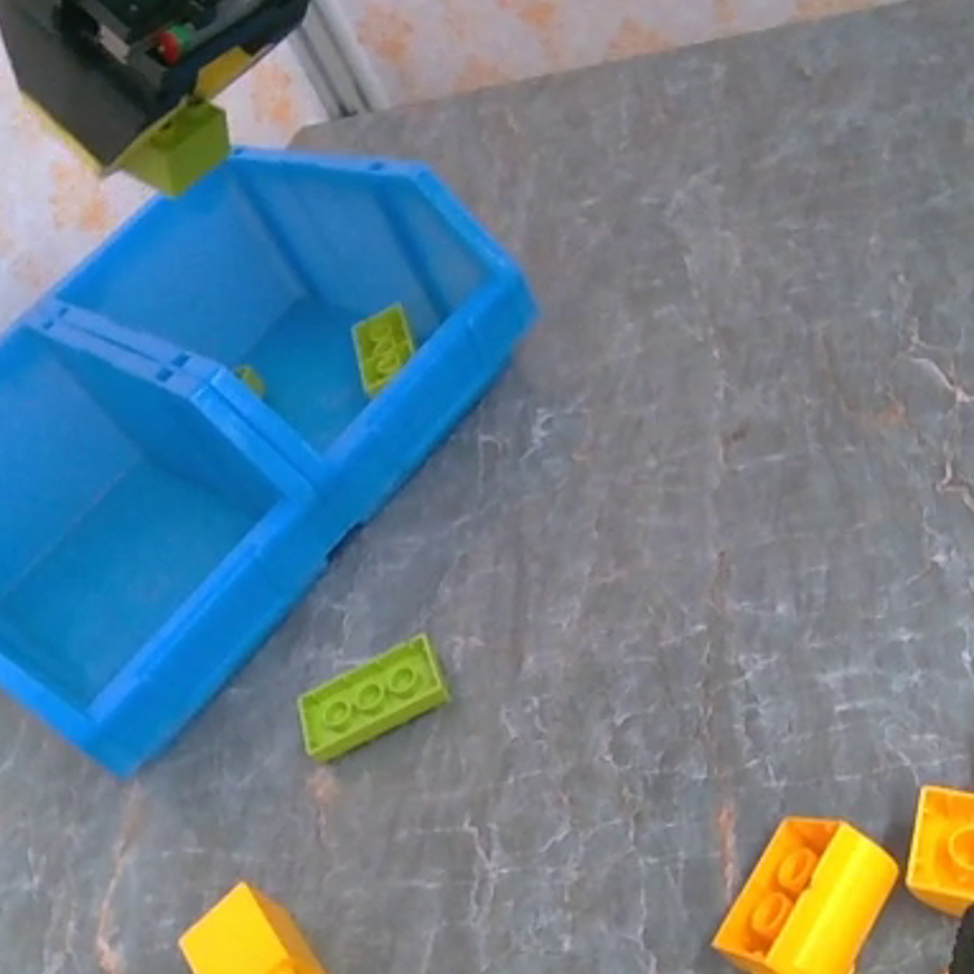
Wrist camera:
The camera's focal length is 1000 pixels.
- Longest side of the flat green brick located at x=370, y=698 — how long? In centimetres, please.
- 6.7cm
